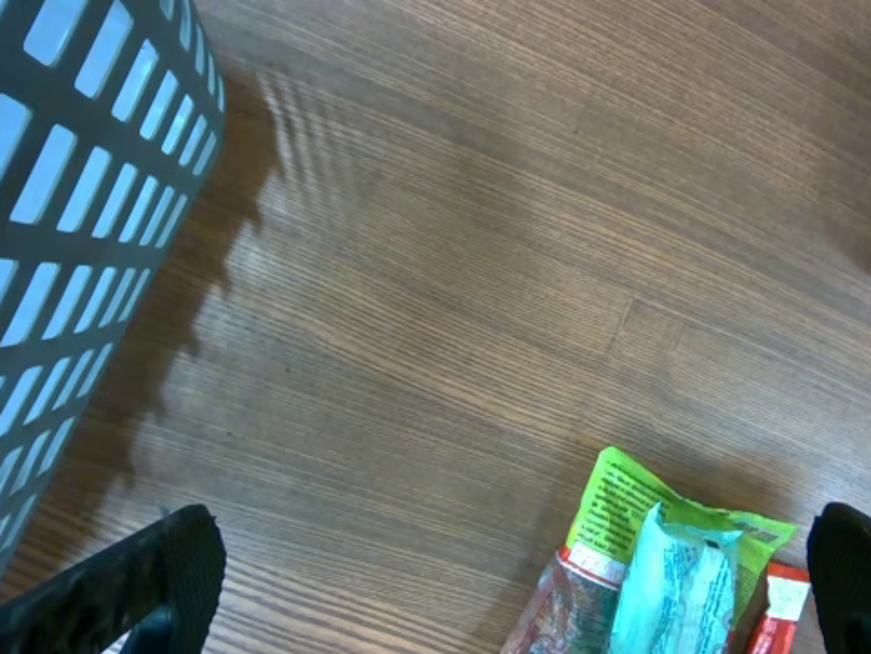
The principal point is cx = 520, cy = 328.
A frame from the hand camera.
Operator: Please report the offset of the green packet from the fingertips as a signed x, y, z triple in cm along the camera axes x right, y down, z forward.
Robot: (6.0, 6.0, 24.0)
